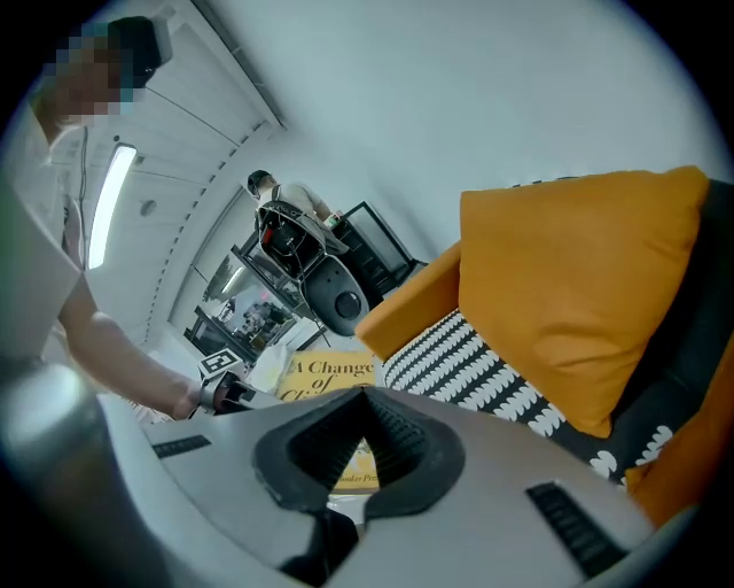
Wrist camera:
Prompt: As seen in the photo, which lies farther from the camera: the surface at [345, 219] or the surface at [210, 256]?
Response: the surface at [210, 256]

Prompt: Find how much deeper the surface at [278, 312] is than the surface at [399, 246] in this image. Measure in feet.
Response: about 2.5 feet

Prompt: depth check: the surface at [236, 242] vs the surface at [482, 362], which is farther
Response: the surface at [236, 242]

